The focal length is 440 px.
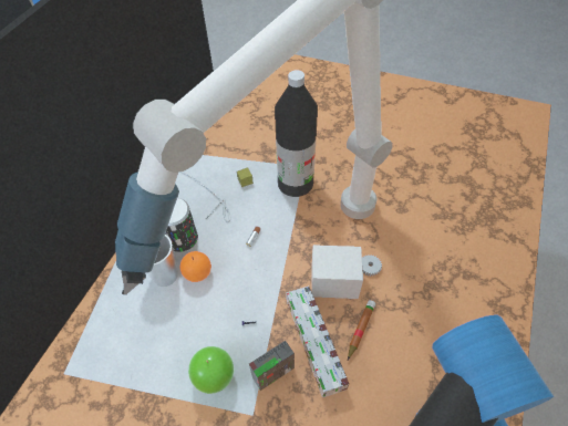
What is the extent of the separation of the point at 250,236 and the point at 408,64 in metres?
1.863

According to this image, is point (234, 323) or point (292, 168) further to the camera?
point (292, 168)

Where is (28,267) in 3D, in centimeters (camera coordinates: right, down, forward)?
(-59.8, 12.7, 99.9)

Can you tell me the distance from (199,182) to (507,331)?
82.4cm

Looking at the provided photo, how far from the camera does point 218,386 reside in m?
0.749

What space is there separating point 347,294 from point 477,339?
504 millimetres

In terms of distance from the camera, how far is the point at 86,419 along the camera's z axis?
2.513 ft

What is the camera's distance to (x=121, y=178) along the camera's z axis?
4.097ft

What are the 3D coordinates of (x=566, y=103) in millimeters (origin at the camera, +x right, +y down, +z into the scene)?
(1369, -532, 2242)

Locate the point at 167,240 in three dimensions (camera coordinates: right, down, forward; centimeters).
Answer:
(-23.4, 5.6, 87.4)

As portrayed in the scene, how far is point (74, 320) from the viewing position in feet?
2.888

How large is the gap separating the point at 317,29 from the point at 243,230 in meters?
0.549

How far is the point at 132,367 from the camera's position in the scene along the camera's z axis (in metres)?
0.821

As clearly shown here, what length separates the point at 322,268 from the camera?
854mm

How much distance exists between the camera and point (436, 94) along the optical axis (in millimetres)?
1275

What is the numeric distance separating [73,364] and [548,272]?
1632 millimetres

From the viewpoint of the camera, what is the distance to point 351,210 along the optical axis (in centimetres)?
100.0

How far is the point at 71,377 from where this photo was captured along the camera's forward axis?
2.660 feet

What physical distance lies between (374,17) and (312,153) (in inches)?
15.52
